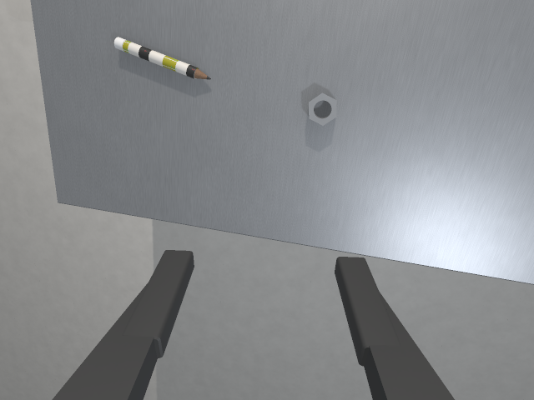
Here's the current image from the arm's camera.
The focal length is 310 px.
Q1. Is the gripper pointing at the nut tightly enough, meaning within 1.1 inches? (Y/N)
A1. N.

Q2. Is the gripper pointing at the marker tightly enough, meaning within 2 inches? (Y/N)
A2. N.

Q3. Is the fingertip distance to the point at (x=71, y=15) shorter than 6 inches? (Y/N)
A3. N.

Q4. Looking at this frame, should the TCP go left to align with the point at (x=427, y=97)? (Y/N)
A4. N.

